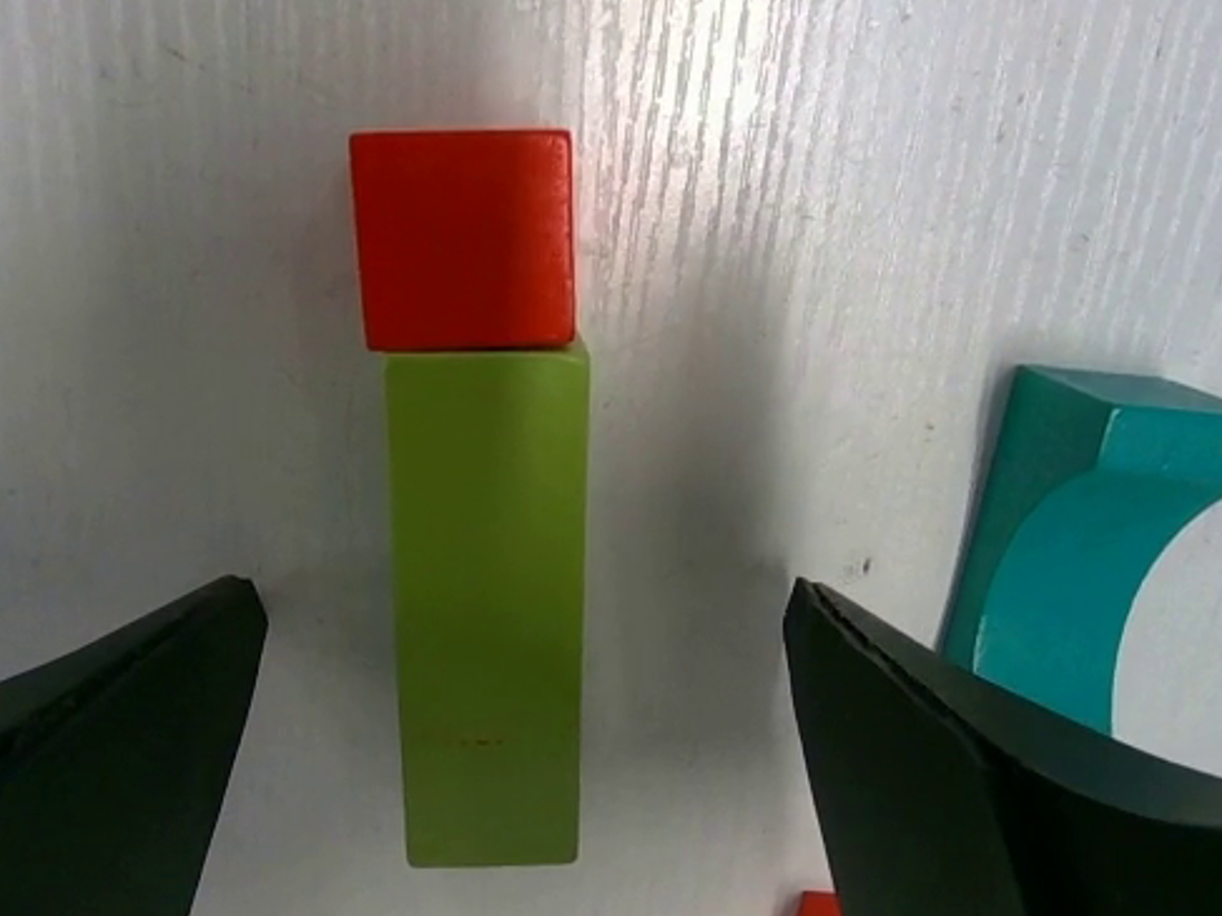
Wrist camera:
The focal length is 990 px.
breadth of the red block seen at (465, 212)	2.5 centimetres.
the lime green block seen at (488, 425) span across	2.4 centimetres.
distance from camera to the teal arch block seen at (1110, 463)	12.8 centimetres.
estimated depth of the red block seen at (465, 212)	11.1 centimetres.
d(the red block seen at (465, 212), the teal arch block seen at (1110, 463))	8.9 centimetres.
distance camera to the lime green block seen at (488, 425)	11.9 centimetres.
